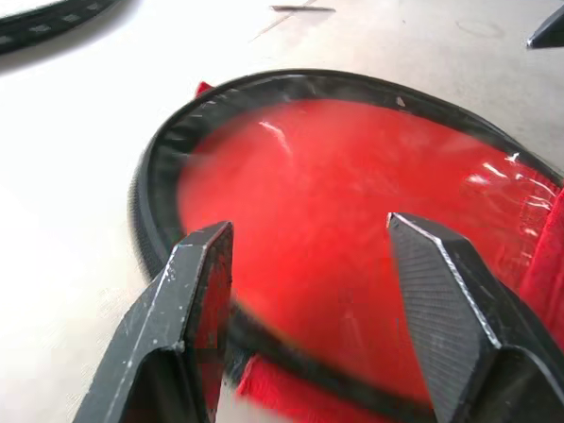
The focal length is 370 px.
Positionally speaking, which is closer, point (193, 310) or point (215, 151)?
point (193, 310)

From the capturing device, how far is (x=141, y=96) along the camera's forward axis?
19.2cm

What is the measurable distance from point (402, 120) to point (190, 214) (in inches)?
5.38

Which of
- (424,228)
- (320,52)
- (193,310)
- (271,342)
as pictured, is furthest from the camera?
(320,52)

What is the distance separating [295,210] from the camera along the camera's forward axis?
6.22 inches

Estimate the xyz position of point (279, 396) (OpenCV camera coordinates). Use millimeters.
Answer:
(-1, 46, 91)

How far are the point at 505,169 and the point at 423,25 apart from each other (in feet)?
0.65

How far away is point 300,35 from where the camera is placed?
28.2 centimetres

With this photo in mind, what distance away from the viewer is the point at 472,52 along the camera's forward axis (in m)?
0.30

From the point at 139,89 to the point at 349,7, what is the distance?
233 millimetres

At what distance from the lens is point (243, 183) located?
165 mm

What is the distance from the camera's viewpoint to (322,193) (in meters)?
0.17

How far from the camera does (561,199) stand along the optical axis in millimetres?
167

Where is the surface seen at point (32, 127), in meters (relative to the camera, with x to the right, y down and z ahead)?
(-0.112, -0.038, 0.165)

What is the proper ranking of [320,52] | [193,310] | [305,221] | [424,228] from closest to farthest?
[193,310], [424,228], [305,221], [320,52]

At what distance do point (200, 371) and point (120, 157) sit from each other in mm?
115

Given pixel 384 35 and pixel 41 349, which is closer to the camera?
pixel 41 349

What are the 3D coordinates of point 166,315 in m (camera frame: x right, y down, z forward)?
(-0.019, 0.017, 0.061)

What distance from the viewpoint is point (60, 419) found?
0.278 feet

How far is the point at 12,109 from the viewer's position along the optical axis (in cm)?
17.4

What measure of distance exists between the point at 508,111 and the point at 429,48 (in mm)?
88
